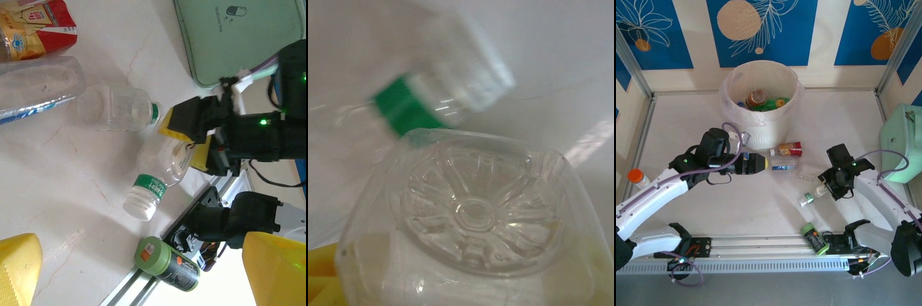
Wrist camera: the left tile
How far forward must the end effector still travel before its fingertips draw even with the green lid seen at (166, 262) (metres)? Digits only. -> 0.181
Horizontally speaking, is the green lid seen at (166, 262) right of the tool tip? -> yes
